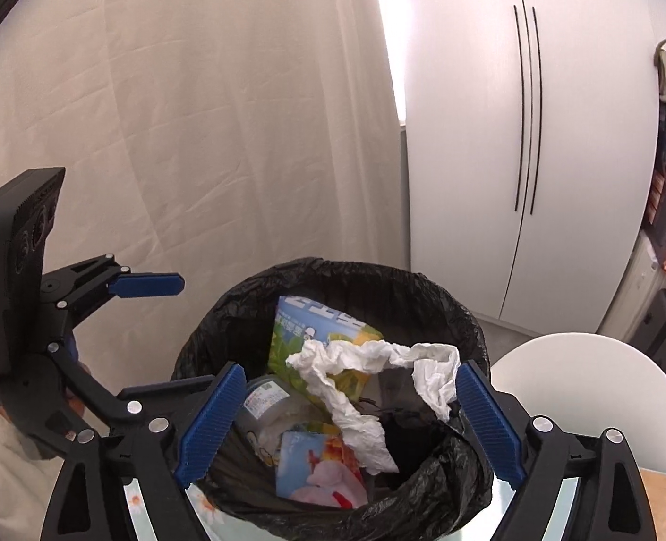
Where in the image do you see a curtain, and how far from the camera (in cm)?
(183, 138), 45.2 cm

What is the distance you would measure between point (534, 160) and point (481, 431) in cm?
105.9

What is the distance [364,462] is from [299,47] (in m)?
0.801

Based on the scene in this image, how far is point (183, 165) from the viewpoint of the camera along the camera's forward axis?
472 millimetres

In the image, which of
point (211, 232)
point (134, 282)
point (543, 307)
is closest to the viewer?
point (134, 282)

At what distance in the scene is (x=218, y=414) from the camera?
85 millimetres

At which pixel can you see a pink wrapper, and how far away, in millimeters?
(320, 472), 203 millimeters

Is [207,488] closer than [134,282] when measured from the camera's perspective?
Yes

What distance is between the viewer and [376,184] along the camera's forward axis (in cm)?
99.6

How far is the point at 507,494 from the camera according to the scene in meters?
0.201

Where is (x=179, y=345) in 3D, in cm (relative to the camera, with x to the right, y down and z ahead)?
(-33.8, 16.0, 55.8)

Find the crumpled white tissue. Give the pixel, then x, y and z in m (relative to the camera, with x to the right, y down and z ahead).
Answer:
[375, 355], at (0.032, 0.065, 0.215)

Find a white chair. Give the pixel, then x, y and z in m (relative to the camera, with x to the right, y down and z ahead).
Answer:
(584, 387), at (0.339, 0.154, 0.257)

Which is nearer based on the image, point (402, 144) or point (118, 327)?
point (118, 327)

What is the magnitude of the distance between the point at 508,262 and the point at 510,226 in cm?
16.8

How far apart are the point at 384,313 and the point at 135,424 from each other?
0.248 meters

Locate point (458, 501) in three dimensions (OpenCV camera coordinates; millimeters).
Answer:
(55, 102, 89)

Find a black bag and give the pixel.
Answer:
(469, 330)

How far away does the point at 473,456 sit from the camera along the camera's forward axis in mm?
106

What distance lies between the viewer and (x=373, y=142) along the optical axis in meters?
0.918

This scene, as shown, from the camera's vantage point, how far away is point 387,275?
26.7 centimetres

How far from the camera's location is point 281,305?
0.277 metres
